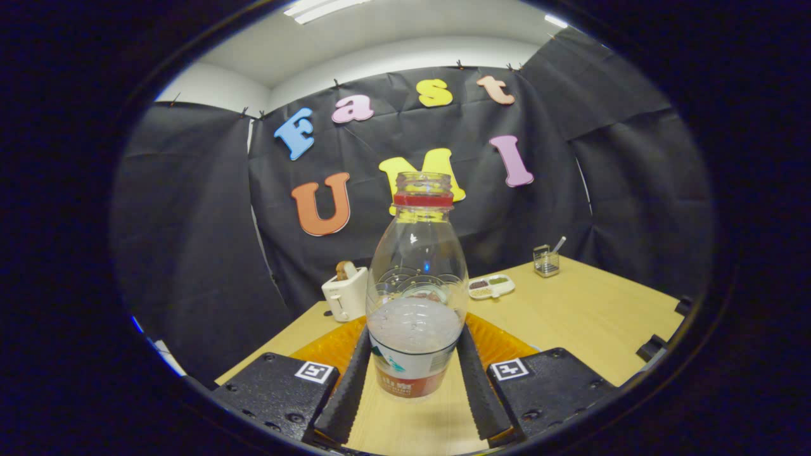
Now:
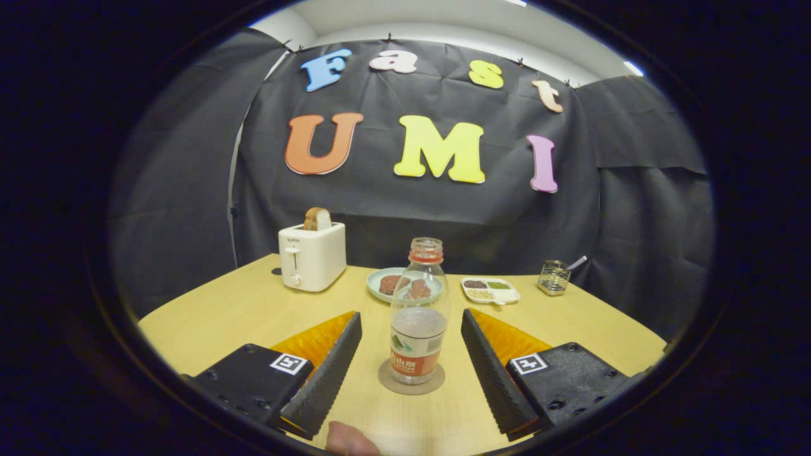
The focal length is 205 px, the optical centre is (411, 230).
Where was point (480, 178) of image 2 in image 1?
[461, 195]
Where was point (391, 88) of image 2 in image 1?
[361, 139]
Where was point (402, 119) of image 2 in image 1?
[380, 165]
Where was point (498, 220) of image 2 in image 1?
[490, 225]
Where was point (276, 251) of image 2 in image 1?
[323, 299]
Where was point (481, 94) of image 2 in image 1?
[437, 115]
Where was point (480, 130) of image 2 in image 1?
[448, 151]
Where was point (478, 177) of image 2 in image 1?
[459, 194]
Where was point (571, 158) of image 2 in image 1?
[538, 142]
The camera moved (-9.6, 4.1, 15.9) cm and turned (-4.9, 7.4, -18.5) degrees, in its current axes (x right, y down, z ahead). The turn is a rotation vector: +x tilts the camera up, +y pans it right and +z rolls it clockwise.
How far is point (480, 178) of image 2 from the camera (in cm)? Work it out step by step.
Match in image 1: (461, 195)
Lens distortion: too large to triangulate
Depth ≈ 74.4 cm
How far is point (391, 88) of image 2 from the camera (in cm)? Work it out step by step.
Match in image 1: (361, 139)
Lens distortion: too large to triangulate
Depth ≈ 68.5 cm
